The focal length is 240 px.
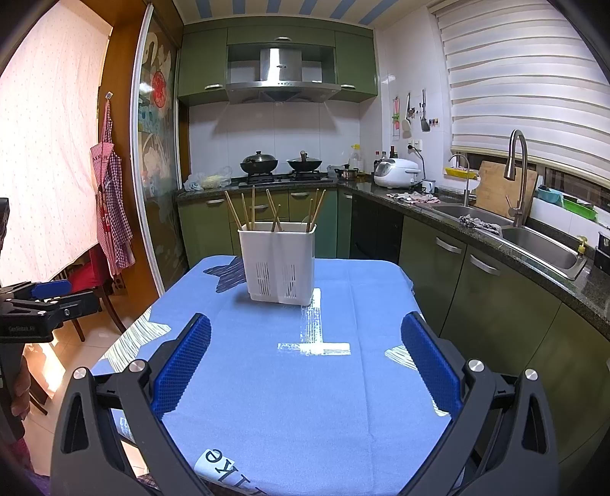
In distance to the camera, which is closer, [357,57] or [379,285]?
[379,285]

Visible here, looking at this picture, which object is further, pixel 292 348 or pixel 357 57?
pixel 357 57

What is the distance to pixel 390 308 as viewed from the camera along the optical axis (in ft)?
1.480

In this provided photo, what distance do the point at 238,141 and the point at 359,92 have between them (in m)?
1.228

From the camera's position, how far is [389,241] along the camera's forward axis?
1.188m

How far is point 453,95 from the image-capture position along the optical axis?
43.39 inches

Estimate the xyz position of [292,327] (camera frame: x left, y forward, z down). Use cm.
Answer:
(1.9, 41.3, 13.8)

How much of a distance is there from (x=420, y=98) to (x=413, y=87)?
0.464 feet

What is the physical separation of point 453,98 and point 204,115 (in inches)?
84.24

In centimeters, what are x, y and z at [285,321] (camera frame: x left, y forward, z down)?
(3.3, 43.1, 13.2)

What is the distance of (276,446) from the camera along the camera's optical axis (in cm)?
20.3

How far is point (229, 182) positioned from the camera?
191.3 cm

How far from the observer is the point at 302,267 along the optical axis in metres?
0.438

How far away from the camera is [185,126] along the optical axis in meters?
1.752

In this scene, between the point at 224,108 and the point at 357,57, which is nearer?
the point at 357,57

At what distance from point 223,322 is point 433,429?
40.1cm

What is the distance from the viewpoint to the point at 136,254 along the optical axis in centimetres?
114.3
